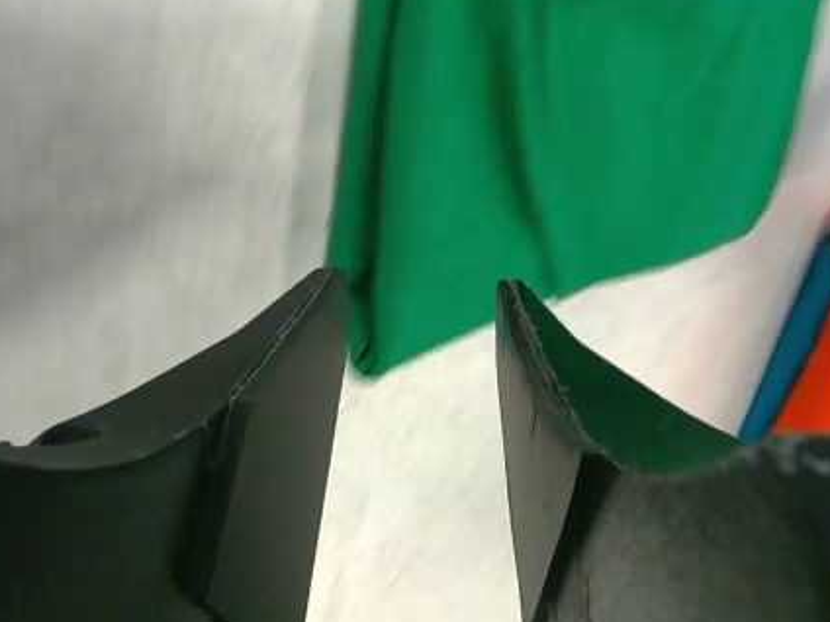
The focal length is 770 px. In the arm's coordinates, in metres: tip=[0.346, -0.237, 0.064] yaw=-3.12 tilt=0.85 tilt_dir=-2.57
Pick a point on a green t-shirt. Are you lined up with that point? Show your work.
Green t-shirt: pixel (605, 20)
Where the gripper would land if lowered vertically: (276, 205)
Gap right in the picture ≈ 0.097 m
Gap up in the picture ≈ 0.031 m
Picture right, in the arm's axes = (cos(yaw), sin(yaw)) = (cos(-3.12), sin(-3.12)) = (-1.000, -0.022)
Picture up, in the arm's axes = (-sin(yaw), cos(yaw)) = (0.022, -1.000)
Move = gap right * picture right + gap up * picture up = 0.097 * (-1.000, -0.022) + 0.031 * (0.022, -1.000) = (-0.096, -0.033) m
Target = tip + move = (0.346, -0.237) + (-0.096, -0.033) = (0.250, -0.270) m
Distance to move = sqrt((-0.096)^2 + (-0.033)^2) = 0.102 m
Lined up (within 0.02 m)? 0.102 >= 0.02, so no
